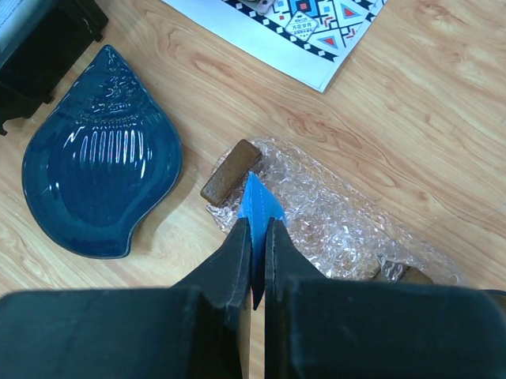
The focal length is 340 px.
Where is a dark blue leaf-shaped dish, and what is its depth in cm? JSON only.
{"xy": [104, 189], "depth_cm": 34.2}
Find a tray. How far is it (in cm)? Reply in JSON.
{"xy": [103, 166], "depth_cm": 34.6}
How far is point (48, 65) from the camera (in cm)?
35.3
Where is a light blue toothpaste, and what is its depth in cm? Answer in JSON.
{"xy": [259, 203], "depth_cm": 12.0}
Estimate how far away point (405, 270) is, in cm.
27.8
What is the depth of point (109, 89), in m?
0.35
